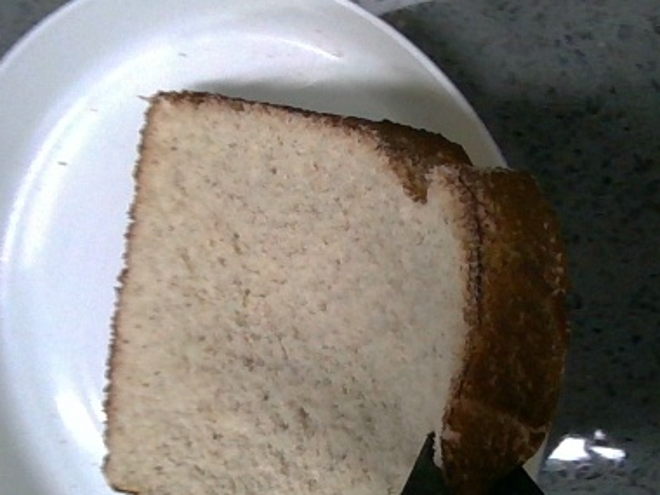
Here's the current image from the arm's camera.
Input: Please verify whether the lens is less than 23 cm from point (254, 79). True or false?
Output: true
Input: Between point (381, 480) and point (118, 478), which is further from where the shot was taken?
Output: point (118, 478)
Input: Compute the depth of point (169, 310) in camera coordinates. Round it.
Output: 18 cm
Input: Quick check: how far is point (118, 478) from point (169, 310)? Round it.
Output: 6 cm
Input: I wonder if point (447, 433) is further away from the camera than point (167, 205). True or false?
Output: false
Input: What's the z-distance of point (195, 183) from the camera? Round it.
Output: 18 cm
